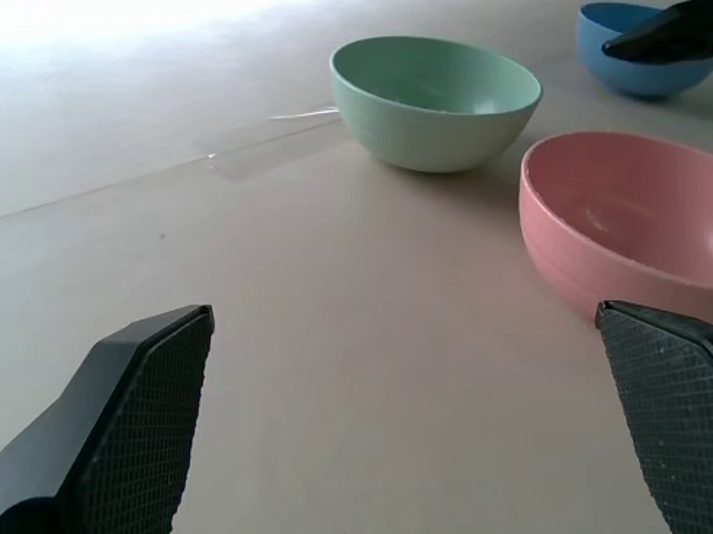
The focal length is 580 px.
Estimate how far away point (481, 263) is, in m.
0.298
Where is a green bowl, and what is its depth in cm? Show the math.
Location: (407, 124)
Edges: (333, 91), (527, 119)
Apparent span = sqrt((527 - 333)^2 + (119 - 91)^2) = 196 px
Actual span ≈ 11.4 cm
Distance = focal length * actual span / apparent span = 580 * 11.4 / 196 = 33.7 cm
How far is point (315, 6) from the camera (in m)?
0.662
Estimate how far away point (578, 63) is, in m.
0.583
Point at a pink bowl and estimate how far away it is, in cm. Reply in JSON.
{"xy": [642, 219], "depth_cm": 31.4}
